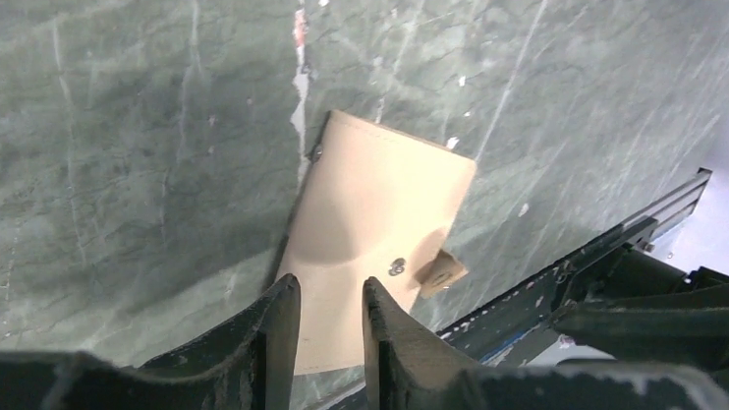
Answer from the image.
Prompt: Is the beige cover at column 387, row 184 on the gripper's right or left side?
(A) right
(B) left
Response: (A) right

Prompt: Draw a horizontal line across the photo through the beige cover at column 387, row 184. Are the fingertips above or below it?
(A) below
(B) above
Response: (A) below

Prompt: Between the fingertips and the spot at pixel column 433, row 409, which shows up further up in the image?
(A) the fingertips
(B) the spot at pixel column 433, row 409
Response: (A) the fingertips

